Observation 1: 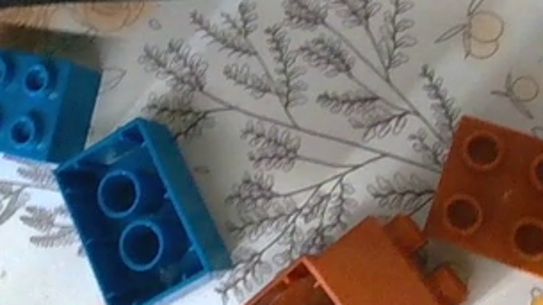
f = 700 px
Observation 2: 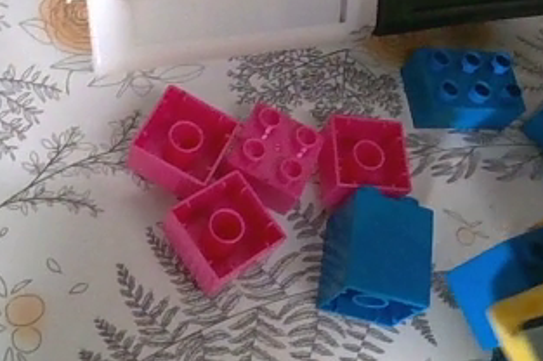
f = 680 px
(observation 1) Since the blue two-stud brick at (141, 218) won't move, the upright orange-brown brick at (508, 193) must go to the left in the image to meet it.
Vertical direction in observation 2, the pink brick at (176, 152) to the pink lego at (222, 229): down.
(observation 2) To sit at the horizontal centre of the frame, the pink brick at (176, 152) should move right.
